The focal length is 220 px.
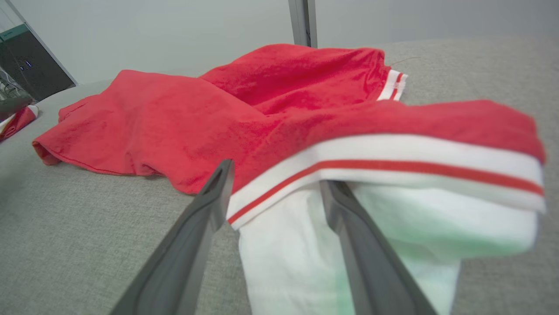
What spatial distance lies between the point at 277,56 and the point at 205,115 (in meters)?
0.09

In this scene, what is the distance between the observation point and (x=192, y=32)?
25.51 inches

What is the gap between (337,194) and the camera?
0.09 meters

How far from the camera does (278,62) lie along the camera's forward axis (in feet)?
0.66

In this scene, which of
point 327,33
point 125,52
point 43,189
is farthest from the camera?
point 125,52

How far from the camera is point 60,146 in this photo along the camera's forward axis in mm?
209

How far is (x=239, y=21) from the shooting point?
597 millimetres

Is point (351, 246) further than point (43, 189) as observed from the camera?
No

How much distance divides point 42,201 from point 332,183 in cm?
26.2

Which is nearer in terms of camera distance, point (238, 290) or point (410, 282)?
point (410, 282)

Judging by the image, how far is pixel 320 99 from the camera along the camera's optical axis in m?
0.19

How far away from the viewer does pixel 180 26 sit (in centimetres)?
64.1

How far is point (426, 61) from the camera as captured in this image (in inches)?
9.15

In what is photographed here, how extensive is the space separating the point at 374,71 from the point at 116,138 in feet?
0.86

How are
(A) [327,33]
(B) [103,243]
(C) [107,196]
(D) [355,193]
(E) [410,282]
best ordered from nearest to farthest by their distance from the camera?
(E) [410,282] → (D) [355,193] → (B) [103,243] → (C) [107,196] → (A) [327,33]

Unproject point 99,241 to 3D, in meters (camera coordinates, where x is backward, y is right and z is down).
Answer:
(-0.144, -0.127, 0.061)

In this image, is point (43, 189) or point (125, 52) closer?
point (43, 189)

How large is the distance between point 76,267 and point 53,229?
0.177 ft

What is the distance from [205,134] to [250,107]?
4.3 cm

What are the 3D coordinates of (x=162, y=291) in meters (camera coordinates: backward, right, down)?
(-0.052, -0.030, 0.034)

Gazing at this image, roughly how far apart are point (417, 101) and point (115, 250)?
0.845 ft

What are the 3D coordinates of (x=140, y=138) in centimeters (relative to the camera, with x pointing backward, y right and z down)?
(-18.4, -12.1, -1.4)

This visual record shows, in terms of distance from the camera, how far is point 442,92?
0.18 meters
